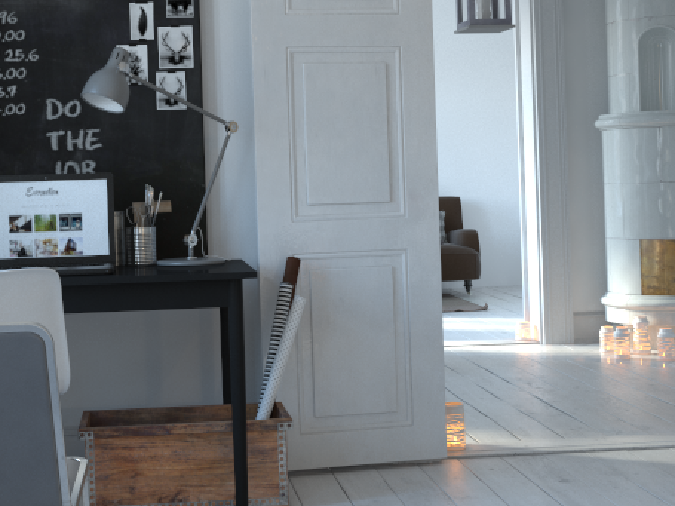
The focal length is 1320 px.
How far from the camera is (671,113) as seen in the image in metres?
7.41

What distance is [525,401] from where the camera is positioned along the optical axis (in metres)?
6.03

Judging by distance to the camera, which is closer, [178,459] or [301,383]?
[178,459]

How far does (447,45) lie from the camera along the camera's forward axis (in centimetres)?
1189

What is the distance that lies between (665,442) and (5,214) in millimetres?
2560

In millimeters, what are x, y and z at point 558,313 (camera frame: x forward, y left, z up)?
(7972, -1307, -356)

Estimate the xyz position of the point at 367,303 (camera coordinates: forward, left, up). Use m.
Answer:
(4.66, -0.10, -0.18)

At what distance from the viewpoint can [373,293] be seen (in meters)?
4.66

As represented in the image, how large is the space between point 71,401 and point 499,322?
5.00m

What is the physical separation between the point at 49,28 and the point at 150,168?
1.98 feet

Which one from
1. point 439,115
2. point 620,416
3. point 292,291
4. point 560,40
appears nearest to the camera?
point 292,291

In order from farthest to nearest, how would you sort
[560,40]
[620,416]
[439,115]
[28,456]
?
1. [439,115]
2. [560,40]
3. [620,416]
4. [28,456]

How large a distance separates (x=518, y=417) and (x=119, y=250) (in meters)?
2.05

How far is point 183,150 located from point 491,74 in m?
7.72

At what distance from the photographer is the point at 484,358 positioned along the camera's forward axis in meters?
7.43

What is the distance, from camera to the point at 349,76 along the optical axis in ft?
15.1

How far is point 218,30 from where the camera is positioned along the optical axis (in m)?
4.65

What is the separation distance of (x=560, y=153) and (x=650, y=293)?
1.00 meters

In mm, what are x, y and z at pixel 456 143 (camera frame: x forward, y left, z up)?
(11950, -1066, 996)

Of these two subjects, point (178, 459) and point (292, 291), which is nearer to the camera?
point (178, 459)

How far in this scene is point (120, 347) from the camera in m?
4.65

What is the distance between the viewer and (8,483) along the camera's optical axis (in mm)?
2319

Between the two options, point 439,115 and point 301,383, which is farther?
point 439,115
